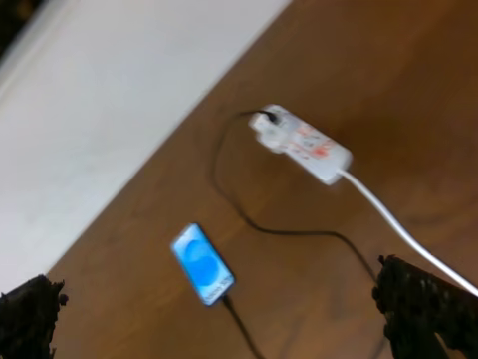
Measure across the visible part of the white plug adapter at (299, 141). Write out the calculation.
Real span: about 6.6 cm
Edge pixels: (291, 156), (310, 125)
Span in pixels = sqrt((310 - 291)^2 + (156 - 125)^2) = 36 px
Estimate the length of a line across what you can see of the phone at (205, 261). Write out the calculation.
Real span: about 7.5 cm
Edge pixels: (186, 274), (217, 253)
Span in pixels = sqrt((217 - 186)^2 + (274 - 253)^2) = 37 px
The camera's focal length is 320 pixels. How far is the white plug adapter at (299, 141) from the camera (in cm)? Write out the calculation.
Depth = focal length * real span / span in pixels = 320 * 6.6 / 36 = 58.7 cm
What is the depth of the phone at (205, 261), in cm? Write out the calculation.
Depth = focal length * real span / span in pixels = 320 * 7.5 / 37 = 64.9 cm
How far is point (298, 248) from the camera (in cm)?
52.7
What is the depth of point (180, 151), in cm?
78.4
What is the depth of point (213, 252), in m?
0.613
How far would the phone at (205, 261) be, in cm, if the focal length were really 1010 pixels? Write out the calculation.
Depth = focal length * real span / span in pixels = 1010 * 7.5 / 37 = 204.7 cm
